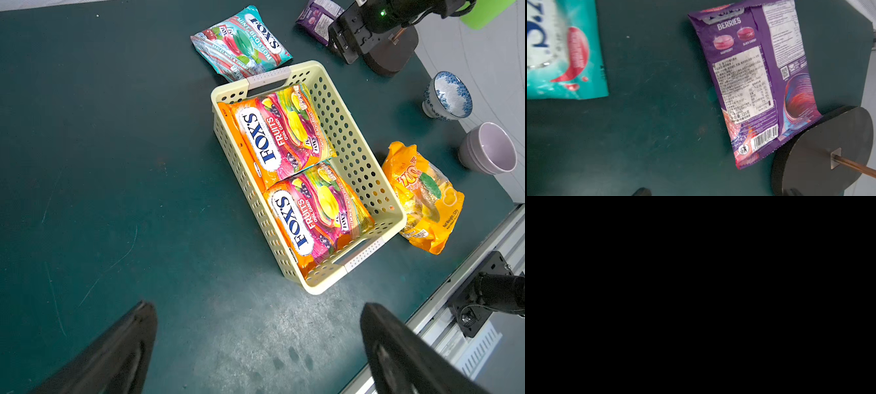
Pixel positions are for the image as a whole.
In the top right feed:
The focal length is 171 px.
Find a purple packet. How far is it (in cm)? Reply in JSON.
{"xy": [755, 72], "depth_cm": 17.5}
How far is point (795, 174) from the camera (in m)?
0.222
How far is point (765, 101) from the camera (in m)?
0.184
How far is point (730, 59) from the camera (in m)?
0.162
